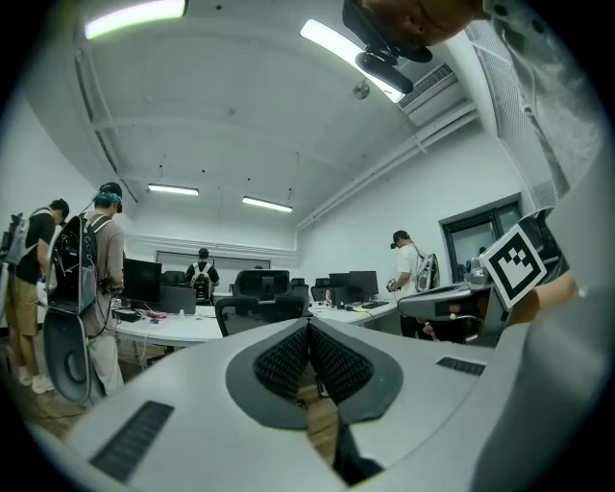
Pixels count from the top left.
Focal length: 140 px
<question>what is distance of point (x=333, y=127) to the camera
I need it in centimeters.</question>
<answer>199.2 cm.</answer>
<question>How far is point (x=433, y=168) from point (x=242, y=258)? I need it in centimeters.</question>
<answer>486.1 cm.</answer>
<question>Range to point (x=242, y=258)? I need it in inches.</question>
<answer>163.8 in.</answer>
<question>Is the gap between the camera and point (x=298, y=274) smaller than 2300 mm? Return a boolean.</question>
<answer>False</answer>
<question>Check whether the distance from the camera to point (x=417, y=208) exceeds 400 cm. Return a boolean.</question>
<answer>False</answer>
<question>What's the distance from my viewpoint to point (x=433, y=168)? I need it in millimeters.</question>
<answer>1620 mm.</answer>
